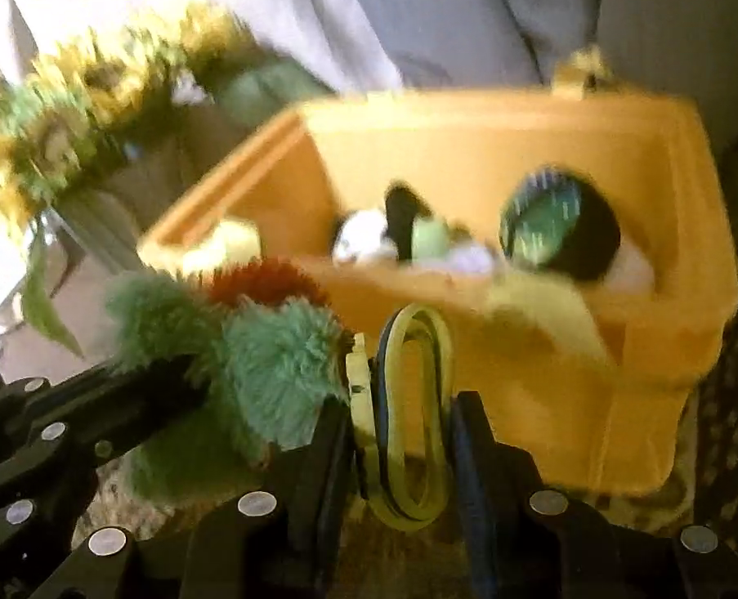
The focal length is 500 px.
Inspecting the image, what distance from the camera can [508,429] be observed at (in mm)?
252

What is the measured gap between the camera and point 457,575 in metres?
0.228

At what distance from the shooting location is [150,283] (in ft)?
0.418

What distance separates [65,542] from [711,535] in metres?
0.122

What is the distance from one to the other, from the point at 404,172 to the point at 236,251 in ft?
0.589

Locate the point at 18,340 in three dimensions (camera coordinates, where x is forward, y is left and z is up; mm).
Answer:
(505, 429, -55)

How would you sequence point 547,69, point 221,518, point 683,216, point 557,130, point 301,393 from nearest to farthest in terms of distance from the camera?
point 221,518, point 301,393, point 683,216, point 557,130, point 547,69

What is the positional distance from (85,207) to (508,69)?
0.323 m

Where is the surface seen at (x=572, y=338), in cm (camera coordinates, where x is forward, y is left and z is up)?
(15.1, -6.4, -1.3)

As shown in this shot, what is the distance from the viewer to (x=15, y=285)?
1.690 feet

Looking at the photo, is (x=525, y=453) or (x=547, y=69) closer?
(x=525, y=453)

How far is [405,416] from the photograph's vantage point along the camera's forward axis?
4.67 inches

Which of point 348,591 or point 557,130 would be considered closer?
point 348,591

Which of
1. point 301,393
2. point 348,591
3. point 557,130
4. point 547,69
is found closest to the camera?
point 301,393

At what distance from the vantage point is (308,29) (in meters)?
0.369

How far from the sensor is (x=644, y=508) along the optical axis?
222 millimetres

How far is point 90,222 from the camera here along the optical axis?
1.131 feet

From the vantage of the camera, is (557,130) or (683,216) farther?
(557,130)

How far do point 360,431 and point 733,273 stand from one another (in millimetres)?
140

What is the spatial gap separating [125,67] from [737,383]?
0.466 m

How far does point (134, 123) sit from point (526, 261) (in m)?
0.277

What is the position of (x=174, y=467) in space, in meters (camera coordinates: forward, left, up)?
(0.133, 0.057, -0.049)

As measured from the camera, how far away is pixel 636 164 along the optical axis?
273 millimetres
